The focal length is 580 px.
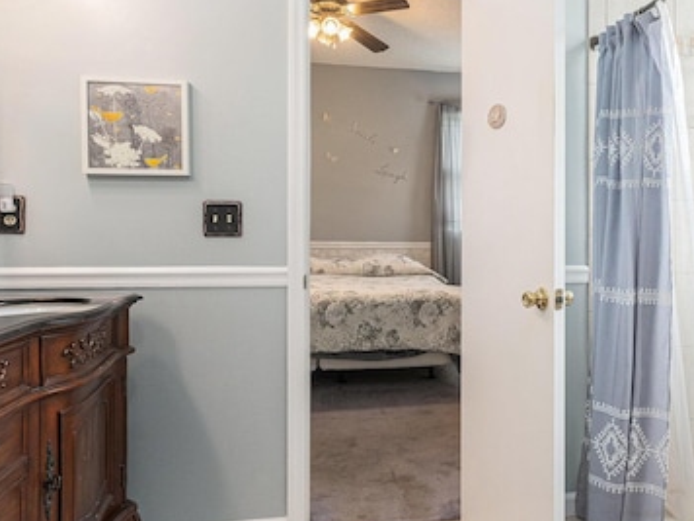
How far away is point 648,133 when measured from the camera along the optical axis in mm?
1769

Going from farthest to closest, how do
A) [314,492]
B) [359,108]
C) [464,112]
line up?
[359,108]
[314,492]
[464,112]

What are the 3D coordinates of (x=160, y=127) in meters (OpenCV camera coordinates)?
(-0.63, -0.47, 2.18)

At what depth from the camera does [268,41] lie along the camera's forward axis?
2180mm

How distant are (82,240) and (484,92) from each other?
1.49m

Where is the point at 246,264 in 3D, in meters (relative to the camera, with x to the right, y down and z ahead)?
(-0.34, 0.01, 2.22)

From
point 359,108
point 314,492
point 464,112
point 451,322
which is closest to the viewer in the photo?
point 464,112

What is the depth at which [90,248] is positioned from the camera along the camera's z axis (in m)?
2.22

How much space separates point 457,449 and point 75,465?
1.89 m

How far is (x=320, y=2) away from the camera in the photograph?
373 centimetres

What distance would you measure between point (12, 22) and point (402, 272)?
135 inches

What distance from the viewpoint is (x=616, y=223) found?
1.86 metres

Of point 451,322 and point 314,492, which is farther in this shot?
point 451,322

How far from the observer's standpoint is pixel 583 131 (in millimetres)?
2194

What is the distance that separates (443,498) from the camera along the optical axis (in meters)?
2.51

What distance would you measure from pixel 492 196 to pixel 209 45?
1.15 meters

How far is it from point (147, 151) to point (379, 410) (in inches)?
87.0

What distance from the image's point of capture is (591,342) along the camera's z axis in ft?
7.12

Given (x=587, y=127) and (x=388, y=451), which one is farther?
(x=388, y=451)

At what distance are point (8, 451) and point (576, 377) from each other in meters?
1.82

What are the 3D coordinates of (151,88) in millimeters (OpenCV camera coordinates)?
(-657, -601, 2167)

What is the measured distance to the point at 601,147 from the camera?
1.96 meters

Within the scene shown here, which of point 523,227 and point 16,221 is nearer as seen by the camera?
point 523,227
